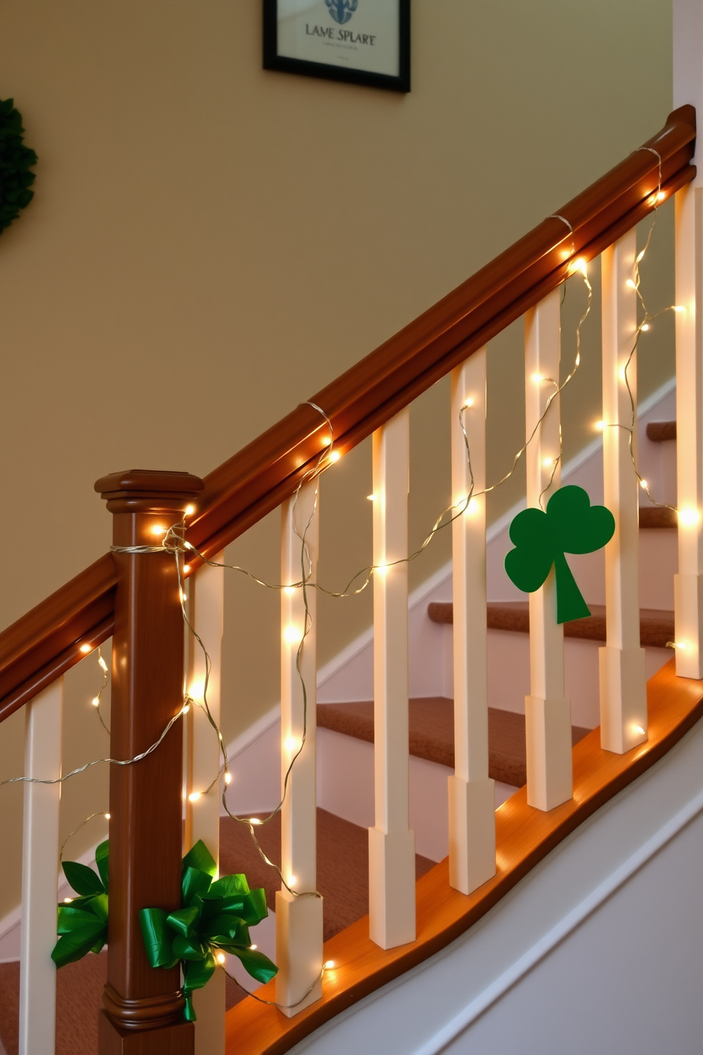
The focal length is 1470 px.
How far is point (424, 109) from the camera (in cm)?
319.8
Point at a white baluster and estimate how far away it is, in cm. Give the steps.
Position in the image: (470, 644)
Endpoints: (470, 888), (475, 352)
Size in pixels = √((475 - 470)² + (888 - 352)²) = 536 px
Real size ≈ 73.6 cm
Distance = focal length × real size / size in pixels = 1470 × 73.6 / 536 = 201.9 cm
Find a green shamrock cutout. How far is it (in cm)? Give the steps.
Position in the image: (555, 544)
Endpoints: (557, 620), (580, 488)
Size in pixels = √((580 - 557)² + (620 - 488)²) = 134 px
Real size ≈ 18.8 cm
Distance = focal length × real size / size in pixels = 1470 × 18.8 / 134 = 206.2 cm
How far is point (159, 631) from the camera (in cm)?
178.6
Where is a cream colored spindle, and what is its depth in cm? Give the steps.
Position in the image: (390, 692)
Endpoints: (390, 945), (398, 414)
Size in pixels = √((398 - 390)² + (945 - 414)²) = 531 px
Real size ≈ 71.0 cm
Distance = focal length × real size / size in pixels = 1470 × 71.0 / 531 = 196.6 cm
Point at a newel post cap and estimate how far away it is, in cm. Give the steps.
Position in the image: (149, 484)
Endpoints: (95, 484), (203, 484)
Size in pixels = 203 - 95 = 108 px
Real size ≈ 13.1 cm
Distance = focal length × real size / size in pixels = 1470 × 13.1 / 108 = 178.3 cm
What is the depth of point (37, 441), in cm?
280.7
